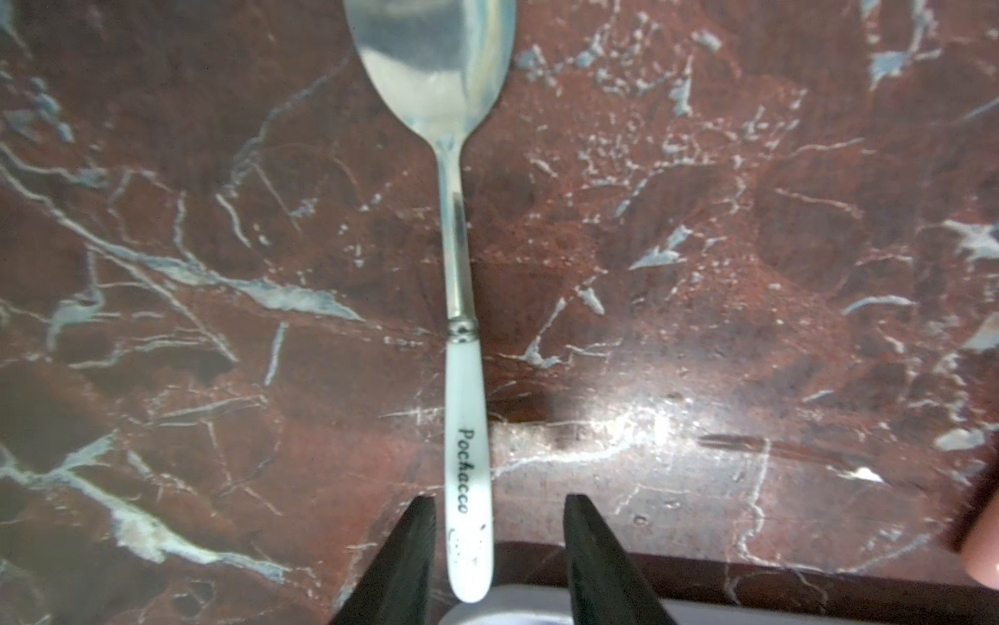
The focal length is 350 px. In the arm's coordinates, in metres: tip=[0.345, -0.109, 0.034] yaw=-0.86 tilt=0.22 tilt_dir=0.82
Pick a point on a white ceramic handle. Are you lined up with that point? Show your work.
White ceramic handle: at (466, 404)
Going straight down, the gripper lands at: (500, 460)
Gap right in the image ~ -0.009 m
Gap up in the image ~ 0.025 m
Image right, in the arm's axes = (cos(yaw), sin(yaw)) = (cos(-0.86), sin(-0.86)) = (0.652, -0.758)
Image up, in the arm's axes = (-sin(yaw), cos(yaw)) = (0.758, 0.652)
Move = gap right * image right + gap up * image up = -0.009 * (0.652, -0.758) + 0.025 * (0.758, 0.652) = (0.013, 0.023) m
Goal = tip + move = (0.345, -0.109) + (0.013, 0.023) = (0.358, -0.086) m
Distance to move = sqrt(0.013**2 + 0.023**2) = 0.026 m
Lined up (within 0.02 m)? 0.026 >= 0.02, so no
